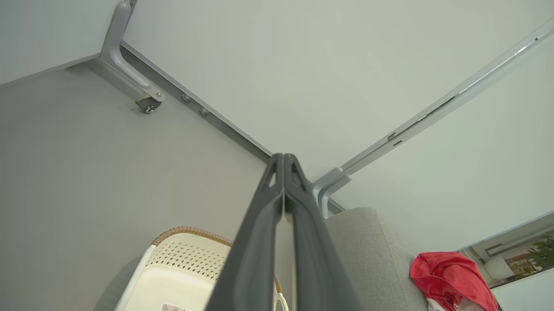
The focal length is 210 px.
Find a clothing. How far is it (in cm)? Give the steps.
Location: (450, 283)
Edge pixels: (412, 281), (484, 281)
Span in pixels = 484 − 412 = 72 px
Real span ≈ 15.8 cm
Distance = focal length × real span ÷ span in pixels = 210 × 15.8 ÷ 72 = 46.1 cm
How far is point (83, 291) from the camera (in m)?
0.376
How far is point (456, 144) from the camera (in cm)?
84.1
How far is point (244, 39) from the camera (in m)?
0.675
